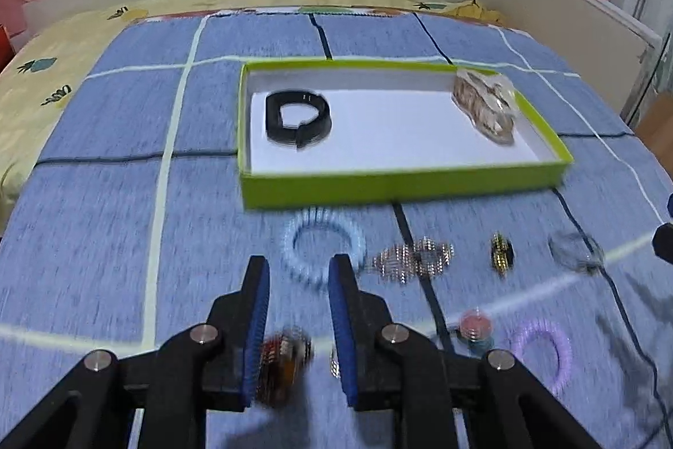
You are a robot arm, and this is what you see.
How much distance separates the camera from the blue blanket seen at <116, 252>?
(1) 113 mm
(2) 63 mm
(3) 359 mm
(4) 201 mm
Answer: (4) 201 mm
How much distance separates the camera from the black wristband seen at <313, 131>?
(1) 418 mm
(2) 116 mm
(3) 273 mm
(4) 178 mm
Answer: (3) 273 mm
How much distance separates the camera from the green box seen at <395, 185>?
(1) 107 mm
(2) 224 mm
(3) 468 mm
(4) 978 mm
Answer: (2) 224 mm
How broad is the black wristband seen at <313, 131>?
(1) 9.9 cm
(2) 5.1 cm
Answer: (2) 5.1 cm
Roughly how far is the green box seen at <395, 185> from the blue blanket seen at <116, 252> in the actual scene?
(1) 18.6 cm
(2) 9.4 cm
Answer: (1) 18.6 cm
